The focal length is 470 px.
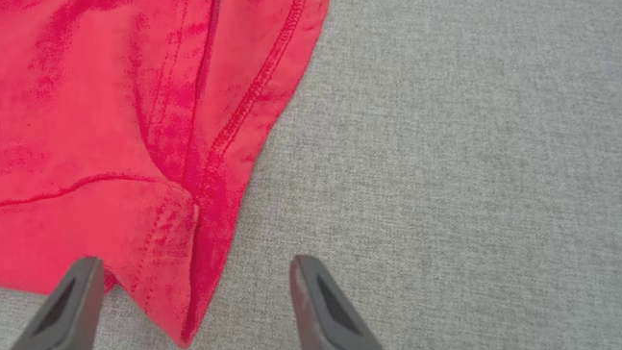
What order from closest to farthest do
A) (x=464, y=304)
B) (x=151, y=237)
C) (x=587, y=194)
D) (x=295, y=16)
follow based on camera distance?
(x=151, y=237), (x=464, y=304), (x=587, y=194), (x=295, y=16)

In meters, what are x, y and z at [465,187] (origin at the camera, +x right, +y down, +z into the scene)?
(0.055, 0.005, 0.188)

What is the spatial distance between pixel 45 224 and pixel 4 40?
0.094 metres

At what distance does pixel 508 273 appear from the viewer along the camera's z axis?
0.571 feet

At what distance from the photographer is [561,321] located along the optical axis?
0.555 feet

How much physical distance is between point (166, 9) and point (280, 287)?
0.134 meters

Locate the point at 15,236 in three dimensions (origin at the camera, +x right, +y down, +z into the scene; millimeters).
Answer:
(-105, 21, 150)

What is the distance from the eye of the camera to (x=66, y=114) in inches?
6.80

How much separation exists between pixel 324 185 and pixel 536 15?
138 mm

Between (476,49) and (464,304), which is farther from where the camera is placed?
(476,49)

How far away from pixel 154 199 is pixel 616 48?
0.212 meters

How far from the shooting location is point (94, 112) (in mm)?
170

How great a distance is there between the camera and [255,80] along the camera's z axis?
19.8cm

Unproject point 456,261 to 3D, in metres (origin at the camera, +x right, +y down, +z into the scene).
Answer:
(0.048, 0.030, 0.173)

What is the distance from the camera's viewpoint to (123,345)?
14.4 cm

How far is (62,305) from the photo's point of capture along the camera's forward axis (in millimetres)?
81

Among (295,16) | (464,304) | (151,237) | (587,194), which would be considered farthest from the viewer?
(295,16)

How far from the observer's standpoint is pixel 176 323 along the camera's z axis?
14.1cm

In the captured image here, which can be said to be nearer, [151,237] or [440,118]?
[151,237]

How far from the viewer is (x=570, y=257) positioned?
0.180 meters

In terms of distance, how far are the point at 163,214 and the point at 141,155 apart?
0.084 feet

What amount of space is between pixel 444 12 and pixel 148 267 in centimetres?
17.8
